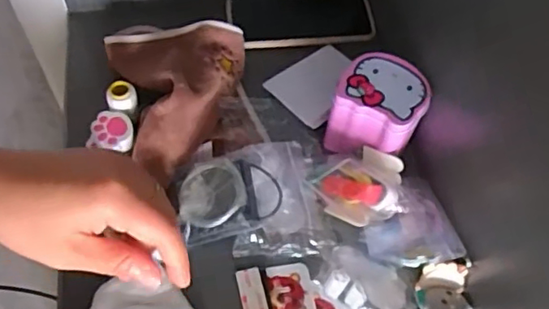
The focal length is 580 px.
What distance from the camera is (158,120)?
53.1 cm

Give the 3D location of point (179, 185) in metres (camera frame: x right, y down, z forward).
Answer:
(-0.089, 0.029, 0.537)

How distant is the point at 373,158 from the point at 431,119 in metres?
0.069

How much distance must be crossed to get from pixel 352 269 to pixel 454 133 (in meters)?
0.164

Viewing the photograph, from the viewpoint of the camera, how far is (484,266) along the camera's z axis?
0.494 metres

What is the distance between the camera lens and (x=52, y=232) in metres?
0.292

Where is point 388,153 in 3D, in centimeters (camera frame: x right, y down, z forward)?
(10.8, -0.1, 54.4)

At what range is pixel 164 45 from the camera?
60.4 centimetres

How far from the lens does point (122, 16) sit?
657 millimetres

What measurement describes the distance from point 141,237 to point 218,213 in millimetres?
202

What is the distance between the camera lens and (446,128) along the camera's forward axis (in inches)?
21.65

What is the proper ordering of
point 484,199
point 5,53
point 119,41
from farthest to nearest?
point 5,53, point 119,41, point 484,199

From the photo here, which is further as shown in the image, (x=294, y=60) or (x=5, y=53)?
(x=5, y=53)

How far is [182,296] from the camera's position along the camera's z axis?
1.644 ft

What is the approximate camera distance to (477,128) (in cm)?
53.8

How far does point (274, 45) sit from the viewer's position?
636mm

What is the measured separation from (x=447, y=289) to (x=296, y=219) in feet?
0.475

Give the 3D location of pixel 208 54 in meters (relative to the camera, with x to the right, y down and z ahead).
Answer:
(-0.066, -0.099, 0.575)

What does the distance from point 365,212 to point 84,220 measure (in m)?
0.289

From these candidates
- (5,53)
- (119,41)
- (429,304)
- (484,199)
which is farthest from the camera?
(5,53)

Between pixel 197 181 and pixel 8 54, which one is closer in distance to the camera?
pixel 197 181

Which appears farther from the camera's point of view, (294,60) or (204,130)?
(294,60)

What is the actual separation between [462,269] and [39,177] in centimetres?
35.2
